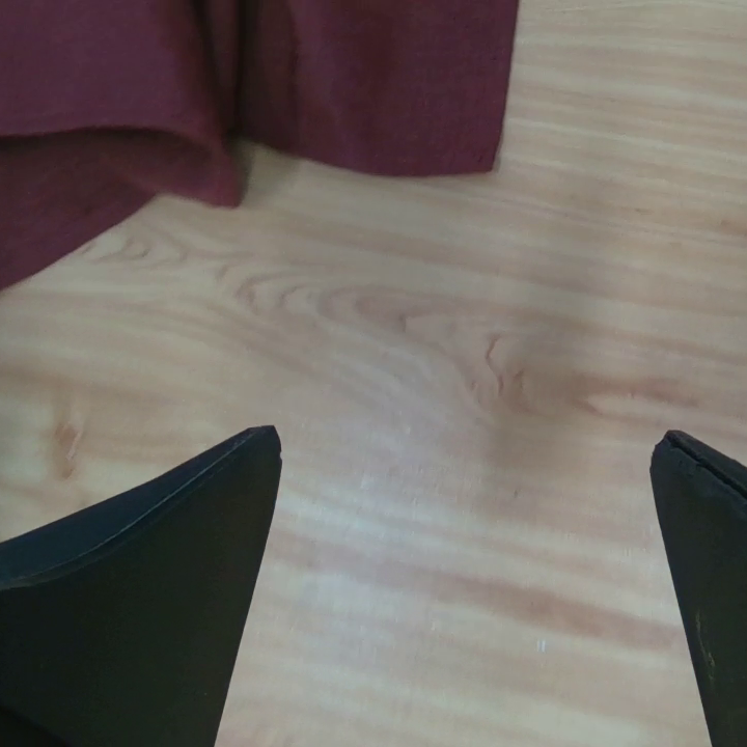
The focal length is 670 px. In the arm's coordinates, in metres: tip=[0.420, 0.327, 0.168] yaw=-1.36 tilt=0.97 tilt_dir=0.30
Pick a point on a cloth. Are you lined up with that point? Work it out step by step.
Cloth: at (12, 117)
Spot straight below the gripper: (510, 437)
Gap right in the image ≈ -0.199 m
Gap up in the image ≈ 0.134 m
Image right, in the arm's axes = (cos(yaw), sin(yaw)) = (cos(-1.36), sin(-1.36)) = (0.209, -0.978)
Image up, in the arm's axes = (-sin(yaw), cos(yaw)) = (0.978, 0.209)
Move = gap right × image right + gap up × image up = -0.199 × (0.209, -0.978) + 0.134 × (0.978, 0.209) = (0.089, 0.223) m
Goal = tip + move = (0.420, 0.327) + (0.089, 0.223) = (0.509, 0.550) m
Distance to move = √(0.089² + 0.223²) = 0.240 m
Lined up (within 0.02 m)? 0.240 ≥ 0.02, so no
